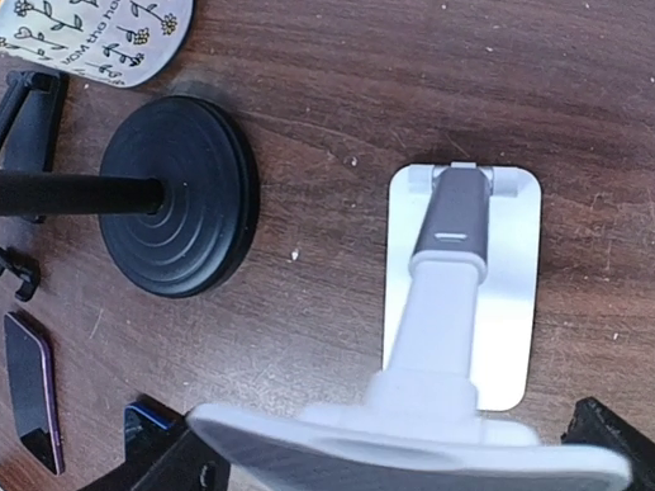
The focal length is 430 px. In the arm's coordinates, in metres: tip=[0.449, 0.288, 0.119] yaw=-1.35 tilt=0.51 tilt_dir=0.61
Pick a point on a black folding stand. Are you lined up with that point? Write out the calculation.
Black folding stand: at (174, 196)
Going straight down, the gripper lands at: (397, 430)
Error right in the picture ≈ -0.133 m
Error up in the picture ≈ 0.066 m
Picture right, in the arm's axes = (cos(yaw), sin(yaw)) = (cos(-1.35), sin(-1.35)) = (0.219, -0.976)
Picture up, in the arm's axes = (-sin(yaw), cos(yaw)) = (0.976, 0.219)
Move = error right · picture right + error up · picture up = -0.133 · (0.219, -0.976) + 0.066 · (0.976, 0.219) = (0.035, 0.144) m
Target = tip + move = (0.449, 0.288) + (0.035, 0.144) = (0.484, 0.432) m
Distance to move = √(0.035² + 0.144²) = 0.148 m
Lined up (within 0.02 m)? 0.148 ≥ 0.02, so no
